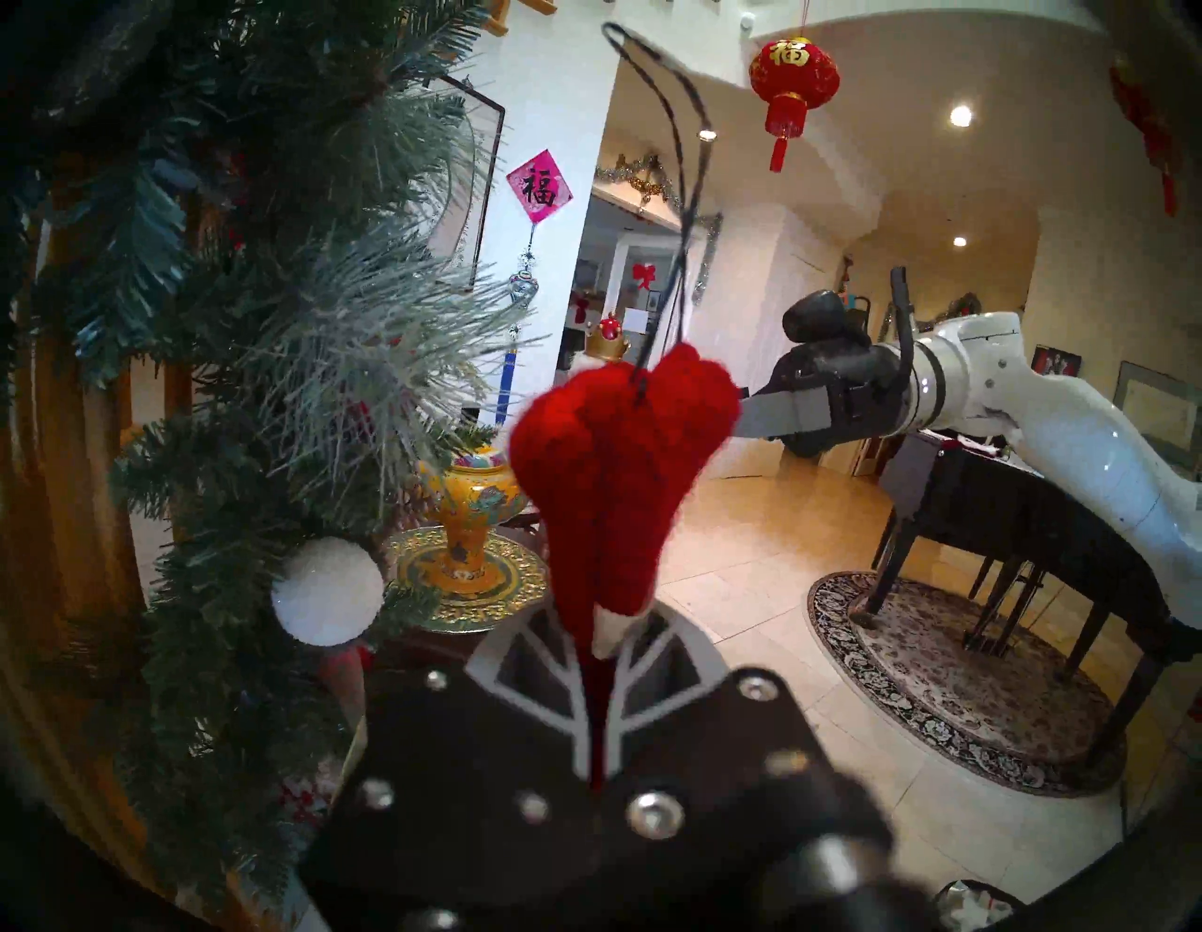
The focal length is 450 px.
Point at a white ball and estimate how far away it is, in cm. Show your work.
Location: (327, 597)
Endpoints: (300, 640), (357, 545)
Apparent span = √((357 - 300)² + (640 - 545)²) = 111 px
Physical span ≈ 6.7 cm
Depth = focal length × physical span / apparent span = 450 × 6.7 / 111 = 27.2 cm
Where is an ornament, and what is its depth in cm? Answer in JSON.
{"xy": [795, 75], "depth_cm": 162.9}
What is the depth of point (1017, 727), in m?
1.407
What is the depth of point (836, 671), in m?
1.696
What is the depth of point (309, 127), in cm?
14.9
